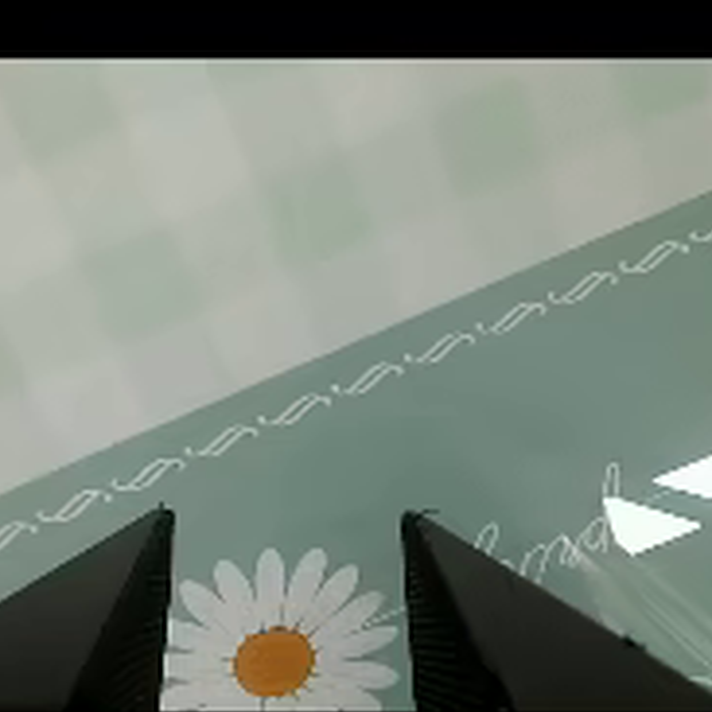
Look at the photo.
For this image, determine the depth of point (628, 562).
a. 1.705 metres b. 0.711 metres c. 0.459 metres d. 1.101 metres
c.
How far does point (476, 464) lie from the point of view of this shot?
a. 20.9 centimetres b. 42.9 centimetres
b.
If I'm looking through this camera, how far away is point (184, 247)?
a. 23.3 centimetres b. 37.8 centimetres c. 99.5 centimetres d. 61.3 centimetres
b.
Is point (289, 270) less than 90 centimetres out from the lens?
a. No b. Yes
b.
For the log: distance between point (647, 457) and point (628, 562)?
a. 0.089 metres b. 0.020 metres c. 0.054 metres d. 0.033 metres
c.
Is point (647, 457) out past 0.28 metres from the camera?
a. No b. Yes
b.
